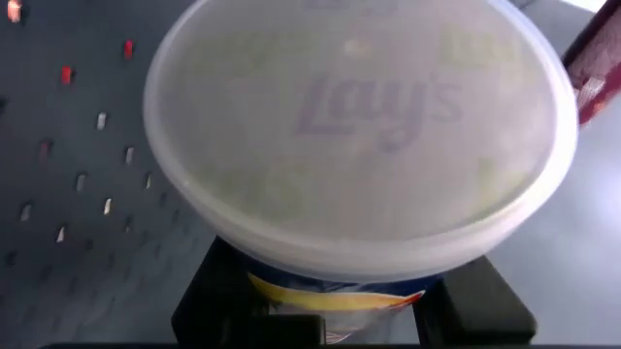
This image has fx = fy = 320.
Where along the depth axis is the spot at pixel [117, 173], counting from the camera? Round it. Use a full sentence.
The camera sees the spot at pixel [117, 173] at a depth of 19 cm.
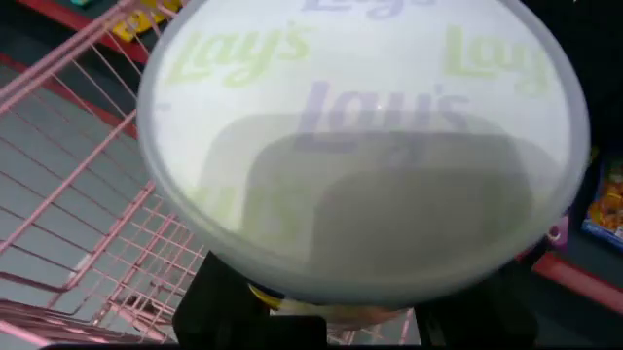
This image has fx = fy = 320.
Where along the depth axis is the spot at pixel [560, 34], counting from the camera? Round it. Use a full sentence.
The camera sees the spot at pixel [560, 34] at a depth of 53 cm.
